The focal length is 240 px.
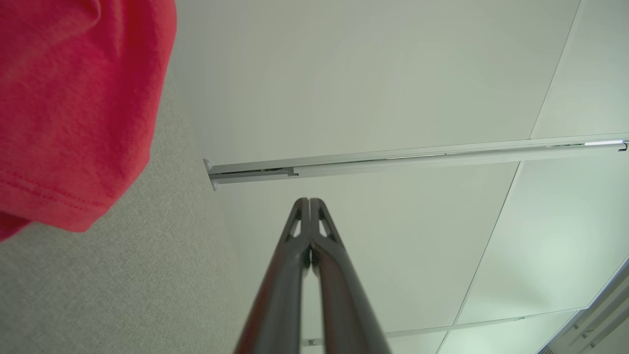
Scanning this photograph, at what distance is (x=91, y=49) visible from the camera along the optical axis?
11.7 centimetres

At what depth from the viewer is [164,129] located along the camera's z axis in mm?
275

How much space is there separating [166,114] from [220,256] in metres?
0.234

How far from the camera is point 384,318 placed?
3.946 ft

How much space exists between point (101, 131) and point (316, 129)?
0.598 metres

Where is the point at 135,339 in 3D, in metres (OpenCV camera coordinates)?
(-0.149, 0.126, 0.188)

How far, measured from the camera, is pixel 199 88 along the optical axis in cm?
60.8

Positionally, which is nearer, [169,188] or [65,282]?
[65,282]

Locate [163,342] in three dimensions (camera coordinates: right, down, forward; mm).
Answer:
(-146, 150, 223)

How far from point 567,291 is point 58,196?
187.9 cm

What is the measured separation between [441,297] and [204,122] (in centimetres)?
125.5

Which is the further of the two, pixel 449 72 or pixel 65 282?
pixel 449 72

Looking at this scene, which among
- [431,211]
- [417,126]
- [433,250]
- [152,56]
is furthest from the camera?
[433,250]

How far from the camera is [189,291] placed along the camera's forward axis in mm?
282

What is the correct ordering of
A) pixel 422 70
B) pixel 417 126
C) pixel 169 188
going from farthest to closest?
1. pixel 417 126
2. pixel 422 70
3. pixel 169 188

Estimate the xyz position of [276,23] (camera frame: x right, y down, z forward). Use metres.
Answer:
(-0.093, -0.379, 0.551)

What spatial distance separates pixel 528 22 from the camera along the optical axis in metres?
0.560

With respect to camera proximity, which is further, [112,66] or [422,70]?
[422,70]

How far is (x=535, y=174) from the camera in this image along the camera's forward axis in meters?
0.796

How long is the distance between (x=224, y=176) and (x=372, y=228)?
21.81 inches

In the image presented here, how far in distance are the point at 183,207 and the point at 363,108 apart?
54.3cm

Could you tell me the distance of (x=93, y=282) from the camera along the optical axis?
0.519ft

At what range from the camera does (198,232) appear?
328 millimetres
